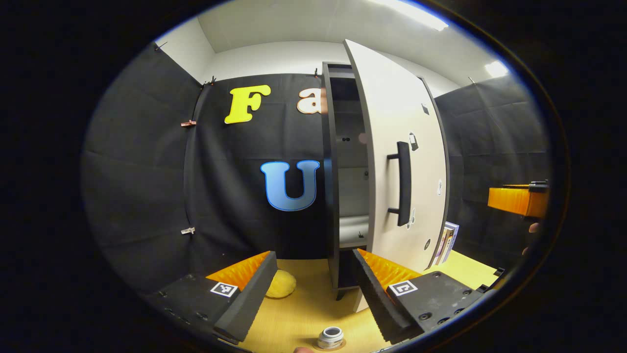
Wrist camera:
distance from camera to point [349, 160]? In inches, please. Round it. 26 in, roughly.
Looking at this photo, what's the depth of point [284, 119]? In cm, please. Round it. Roughly 82 cm from the viewpoint.
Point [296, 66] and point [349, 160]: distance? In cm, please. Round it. About 87 cm, straight-line.
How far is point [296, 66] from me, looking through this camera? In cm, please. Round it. It's about 84 cm away.
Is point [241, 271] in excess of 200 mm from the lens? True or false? False.
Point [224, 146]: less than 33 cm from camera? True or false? False.
